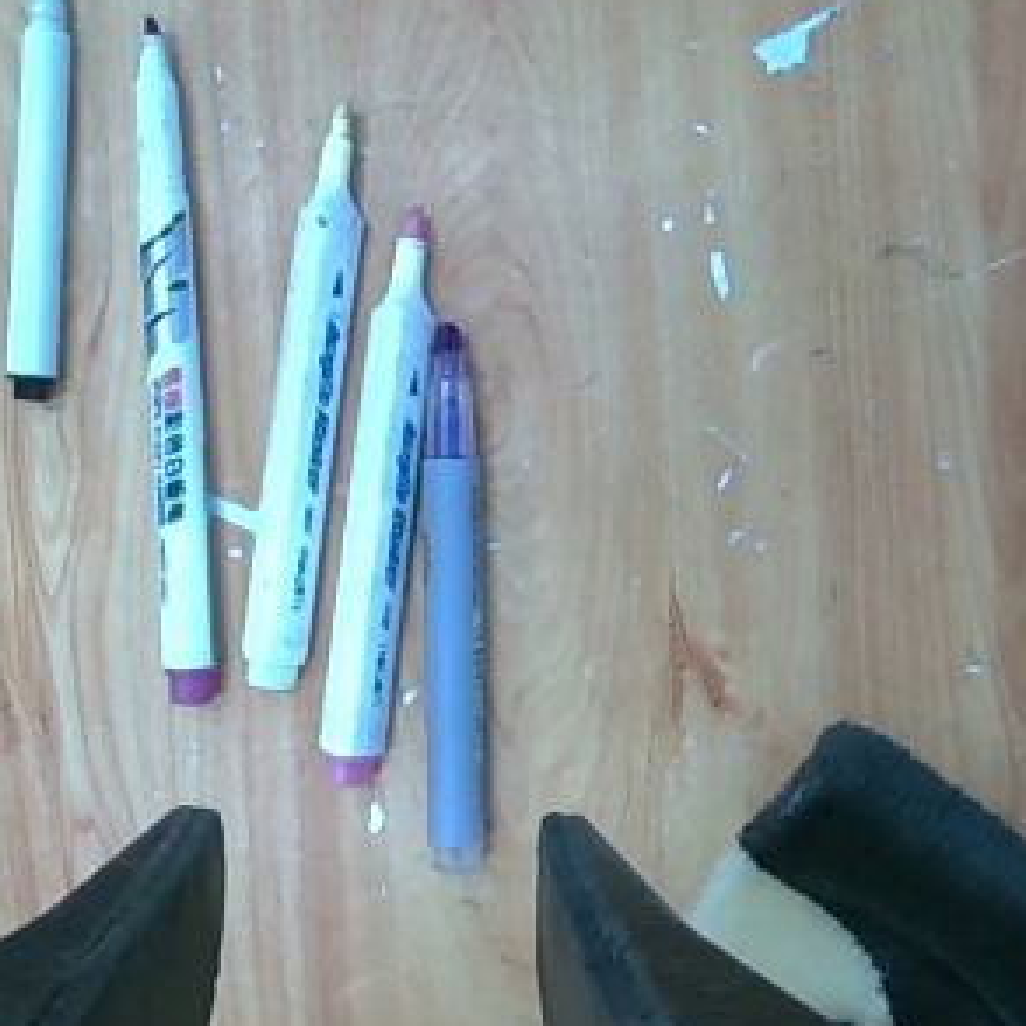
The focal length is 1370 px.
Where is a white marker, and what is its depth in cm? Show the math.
Position in the image: (323, 260)
Edges: (270, 689), (344, 109)
Size in the image = √((344 - 270)² + (689 - 109)²) = 585 px
Real size ≈ 11.2 cm
Depth = focal length · real size / size in the image = 1370 · 11.2 / 585 = 26.2 cm
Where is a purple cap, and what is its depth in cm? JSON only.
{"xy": [190, 681], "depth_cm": 27.2}
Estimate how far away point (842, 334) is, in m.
0.25
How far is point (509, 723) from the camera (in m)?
0.27
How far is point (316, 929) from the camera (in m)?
0.28
